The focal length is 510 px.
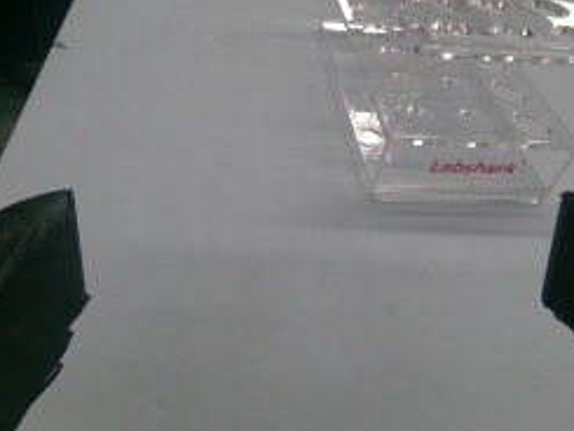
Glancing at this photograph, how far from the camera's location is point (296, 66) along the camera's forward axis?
0.941ft

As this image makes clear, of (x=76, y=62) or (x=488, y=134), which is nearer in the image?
(x=488, y=134)

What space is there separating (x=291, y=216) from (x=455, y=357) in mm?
78

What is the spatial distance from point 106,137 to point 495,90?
164 millimetres

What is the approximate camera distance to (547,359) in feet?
0.573

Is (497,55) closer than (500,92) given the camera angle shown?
Yes

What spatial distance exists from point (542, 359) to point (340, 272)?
0.236 feet

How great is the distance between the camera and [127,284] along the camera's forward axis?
6.82 inches

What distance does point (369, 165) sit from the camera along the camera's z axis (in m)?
0.228

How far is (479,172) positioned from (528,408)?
9.3 cm

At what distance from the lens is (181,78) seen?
0.875 ft

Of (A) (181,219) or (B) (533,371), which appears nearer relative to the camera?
(B) (533,371)

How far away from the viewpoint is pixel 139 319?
16.4 centimetres

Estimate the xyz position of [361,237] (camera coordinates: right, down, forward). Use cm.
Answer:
(2.9, 0.9, 20.2)

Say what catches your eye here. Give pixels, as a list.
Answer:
- empty clear acrylic rack (469, 76)

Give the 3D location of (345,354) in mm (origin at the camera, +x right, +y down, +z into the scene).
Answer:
(19, 45, 166)

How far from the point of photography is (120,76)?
0.261 m

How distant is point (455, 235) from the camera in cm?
20.9
